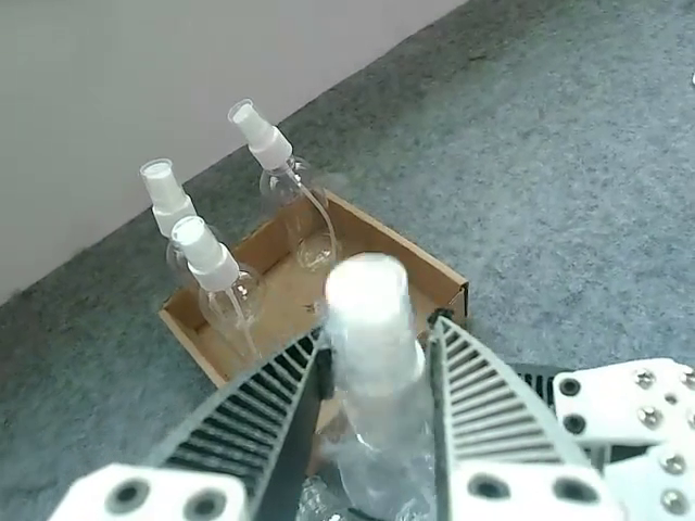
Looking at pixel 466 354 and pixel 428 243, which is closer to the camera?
pixel 466 354

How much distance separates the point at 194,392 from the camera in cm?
34.2

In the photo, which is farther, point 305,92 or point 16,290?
point 305,92

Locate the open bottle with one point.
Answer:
(380, 461)

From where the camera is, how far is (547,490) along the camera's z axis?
73 millimetres

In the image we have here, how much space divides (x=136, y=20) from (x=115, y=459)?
1.067 feet

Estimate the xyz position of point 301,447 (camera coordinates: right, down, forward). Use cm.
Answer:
(-1.0, 4.1, 10.7)

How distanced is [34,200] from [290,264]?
221mm

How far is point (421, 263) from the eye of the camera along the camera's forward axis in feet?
1.042

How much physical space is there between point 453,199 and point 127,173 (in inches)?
11.41

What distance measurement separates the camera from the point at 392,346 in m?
0.120

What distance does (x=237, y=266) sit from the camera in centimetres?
26.7

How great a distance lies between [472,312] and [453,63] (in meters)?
0.305

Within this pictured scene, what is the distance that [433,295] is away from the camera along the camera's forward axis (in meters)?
0.332

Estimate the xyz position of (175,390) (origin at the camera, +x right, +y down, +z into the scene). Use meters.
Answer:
(-0.121, 0.092, 0.346)

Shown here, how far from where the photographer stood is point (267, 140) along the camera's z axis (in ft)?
0.958

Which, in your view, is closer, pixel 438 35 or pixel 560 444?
pixel 560 444

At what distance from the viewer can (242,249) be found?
0.366 m
